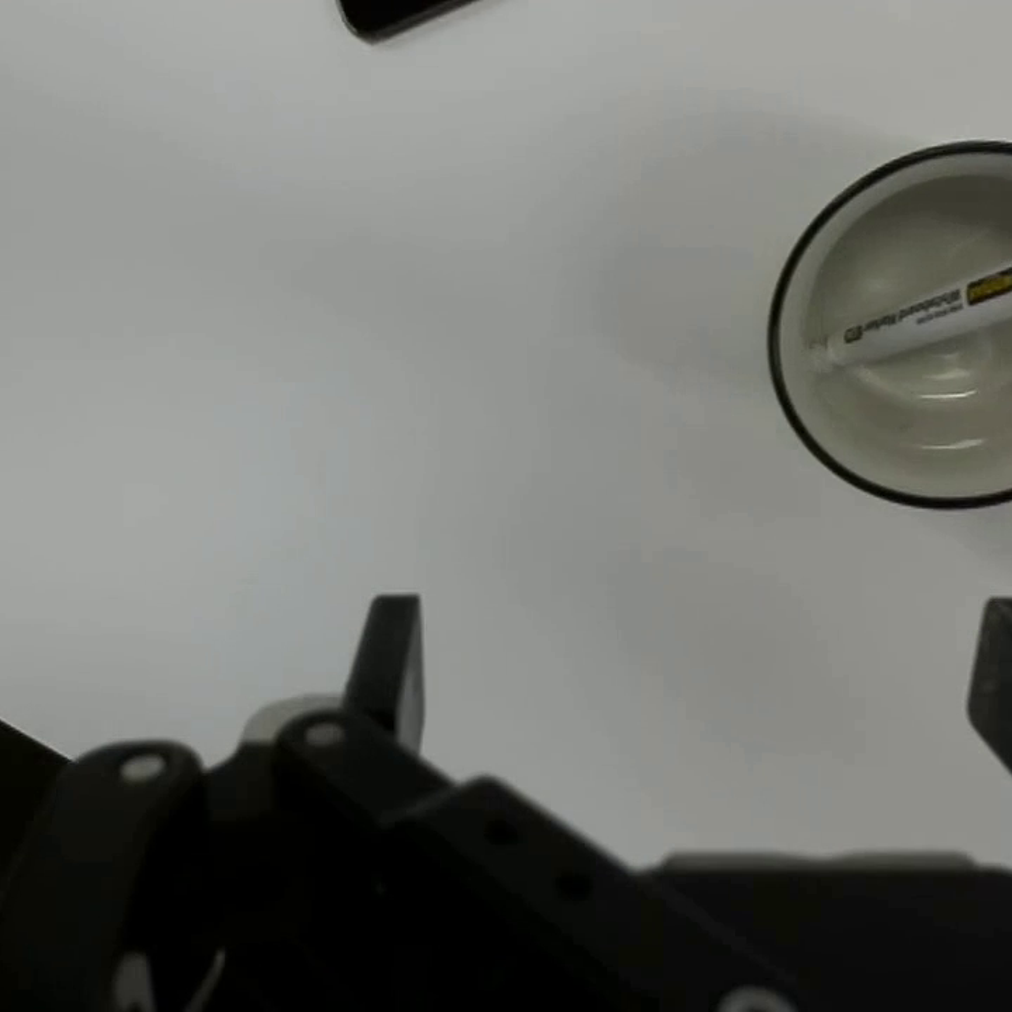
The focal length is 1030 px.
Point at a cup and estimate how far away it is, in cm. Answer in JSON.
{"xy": [952, 426], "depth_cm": 34.3}
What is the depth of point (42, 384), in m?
0.497
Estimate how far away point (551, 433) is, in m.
0.416
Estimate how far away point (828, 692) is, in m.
0.415
